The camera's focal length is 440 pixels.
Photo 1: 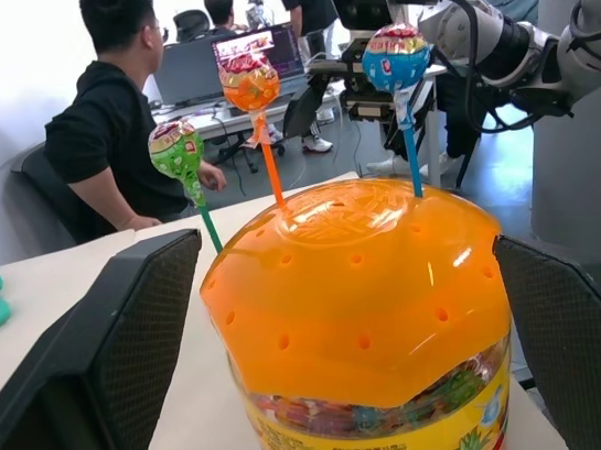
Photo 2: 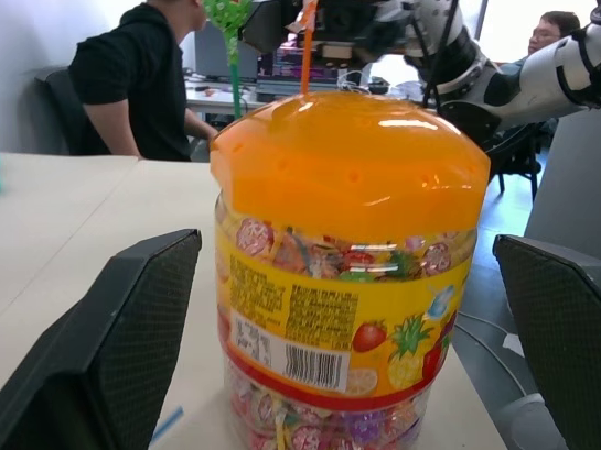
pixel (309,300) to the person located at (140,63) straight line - 100.6 cm
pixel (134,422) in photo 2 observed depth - 6.8 cm
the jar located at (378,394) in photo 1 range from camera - 14.6 cm
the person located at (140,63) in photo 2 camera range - 102.0 cm
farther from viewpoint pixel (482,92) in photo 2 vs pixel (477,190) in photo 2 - pixel (482,92) in photo 2
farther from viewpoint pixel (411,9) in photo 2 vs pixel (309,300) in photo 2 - pixel (411,9) in photo 2
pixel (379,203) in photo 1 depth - 20.3 cm
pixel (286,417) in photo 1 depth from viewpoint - 17.0 cm
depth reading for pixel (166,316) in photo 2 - 8.1 cm
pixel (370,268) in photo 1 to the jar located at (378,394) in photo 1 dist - 4.3 cm
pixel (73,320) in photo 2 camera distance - 6.3 cm
